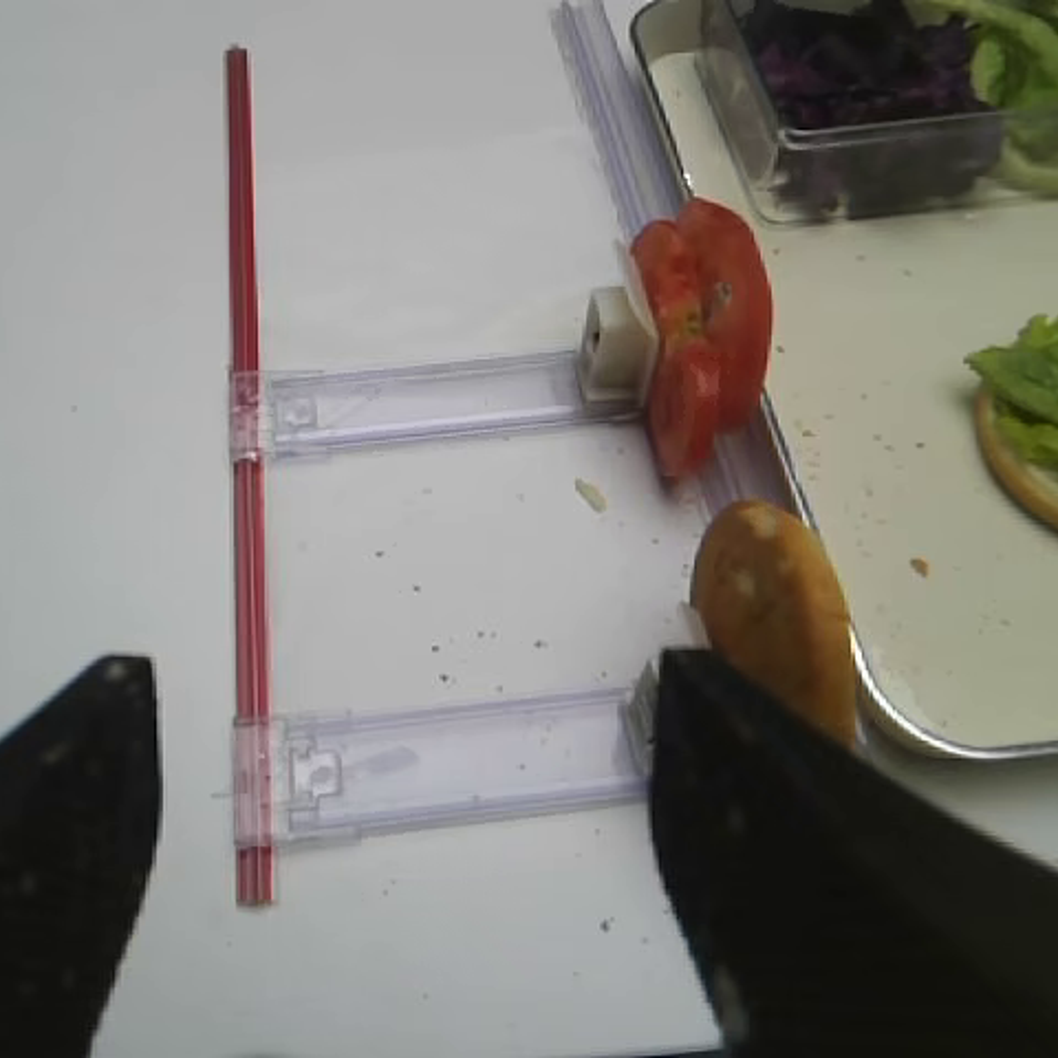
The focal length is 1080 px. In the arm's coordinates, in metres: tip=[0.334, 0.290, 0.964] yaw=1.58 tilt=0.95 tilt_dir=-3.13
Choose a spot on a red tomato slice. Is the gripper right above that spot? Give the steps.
Red tomato slice: pixel (737, 303)
Going straight down, the gripper lands at: (402, 1000)
Gap right in the image ≈ 0.109 m
Gap up in the image ≈ 0.193 m
Image right, in the arm's axes = (cos(yaw), sin(yaw)) = (cos(1.58), sin(1.58)) = (-0.009, 1.000)
Image up, in the arm's axes = (-sin(yaw), cos(yaw)) = (-1.000, -0.009)
Move = gap right * image right + gap up * image up = 0.109 * (-0.009, 1.000) + 0.193 * (-1.000, -0.009) = (-0.194, 0.107) m
Target = tip + move = (0.334, 0.290) + (-0.194, 0.107) = (0.140, 0.397) m
Distance to move = sqrt((-0.194)^2 + 0.107^2) = 0.222 m
Lined up (within 0.02 m)? 0.222 >= 0.02, so no
